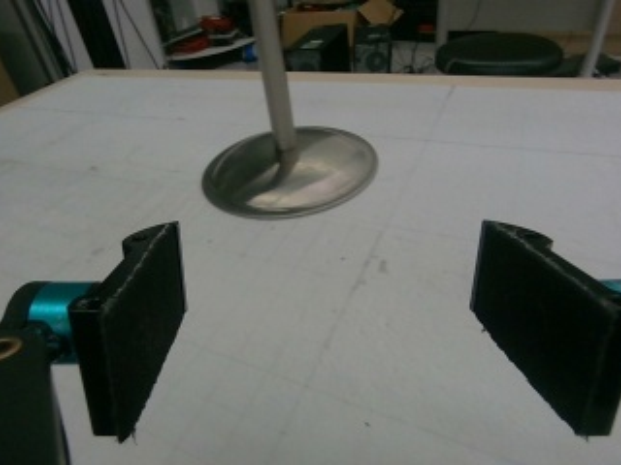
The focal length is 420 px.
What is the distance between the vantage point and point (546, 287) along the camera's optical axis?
0.083m

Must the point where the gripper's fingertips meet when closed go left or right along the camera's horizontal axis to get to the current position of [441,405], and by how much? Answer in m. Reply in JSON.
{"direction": "right", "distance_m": 0.054}

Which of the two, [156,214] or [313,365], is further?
[156,214]

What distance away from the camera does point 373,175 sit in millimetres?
329

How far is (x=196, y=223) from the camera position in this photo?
30.7cm

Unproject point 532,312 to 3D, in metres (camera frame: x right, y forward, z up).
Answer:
(0.044, 0.087, -0.016)

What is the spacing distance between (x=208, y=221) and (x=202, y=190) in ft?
0.151

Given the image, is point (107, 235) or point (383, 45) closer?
point (107, 235)

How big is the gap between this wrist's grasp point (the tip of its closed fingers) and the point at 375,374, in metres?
0.107

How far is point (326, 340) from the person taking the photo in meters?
0.215

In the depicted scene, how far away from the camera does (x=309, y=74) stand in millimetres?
543

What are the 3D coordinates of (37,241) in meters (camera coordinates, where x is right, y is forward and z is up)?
(-0.210, 0.311, -0.007)

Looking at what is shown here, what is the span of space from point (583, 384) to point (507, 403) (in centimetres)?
12.2

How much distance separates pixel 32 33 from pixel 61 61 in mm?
865

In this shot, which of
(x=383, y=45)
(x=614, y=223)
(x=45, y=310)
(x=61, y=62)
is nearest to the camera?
(x=45, y=310)

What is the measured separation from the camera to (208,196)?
329 mm

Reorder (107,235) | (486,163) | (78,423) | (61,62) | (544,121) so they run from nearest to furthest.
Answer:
(78,423) < (107,235) < (486,163) < (544,121) < (61,62)

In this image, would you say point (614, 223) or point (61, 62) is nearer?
point (614, 223)

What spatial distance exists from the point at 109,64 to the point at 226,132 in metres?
1.233

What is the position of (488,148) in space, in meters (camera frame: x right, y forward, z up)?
(0.143, 0.348, 0.068)

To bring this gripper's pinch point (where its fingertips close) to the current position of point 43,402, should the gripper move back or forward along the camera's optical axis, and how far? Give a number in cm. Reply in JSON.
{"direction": "back", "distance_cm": 6.5}

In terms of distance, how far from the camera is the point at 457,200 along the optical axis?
296 mm

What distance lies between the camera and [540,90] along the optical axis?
423 millimetres

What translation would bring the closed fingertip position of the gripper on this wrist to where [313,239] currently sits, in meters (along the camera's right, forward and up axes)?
(0.000, 0.166, 0.002)

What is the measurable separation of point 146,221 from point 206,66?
2.989m

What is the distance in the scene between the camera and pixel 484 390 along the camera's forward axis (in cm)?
18.6

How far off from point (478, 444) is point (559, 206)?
0.177m
